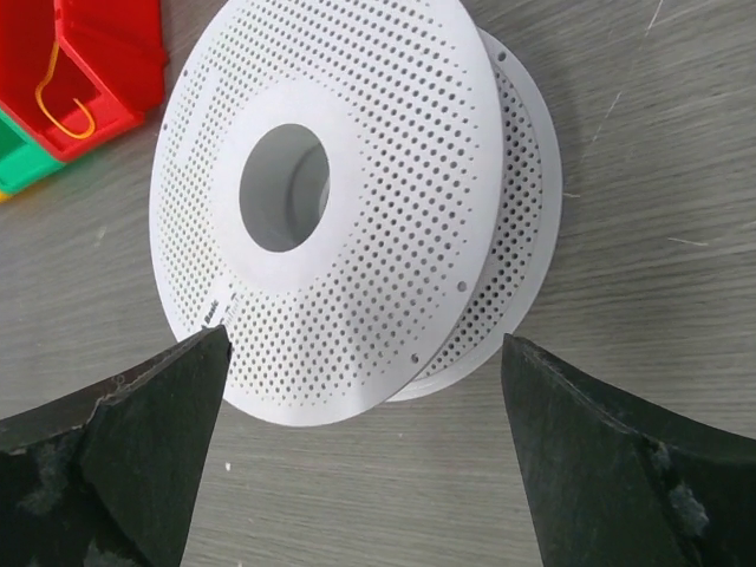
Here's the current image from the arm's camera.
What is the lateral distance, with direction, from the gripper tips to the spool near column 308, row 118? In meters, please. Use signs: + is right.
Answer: -0.023
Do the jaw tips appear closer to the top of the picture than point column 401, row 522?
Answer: yes
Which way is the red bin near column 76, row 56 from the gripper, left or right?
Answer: left
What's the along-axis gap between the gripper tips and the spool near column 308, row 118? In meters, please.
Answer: 0.103
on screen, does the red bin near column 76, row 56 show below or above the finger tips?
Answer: above
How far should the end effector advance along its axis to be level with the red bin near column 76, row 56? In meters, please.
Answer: 0.240
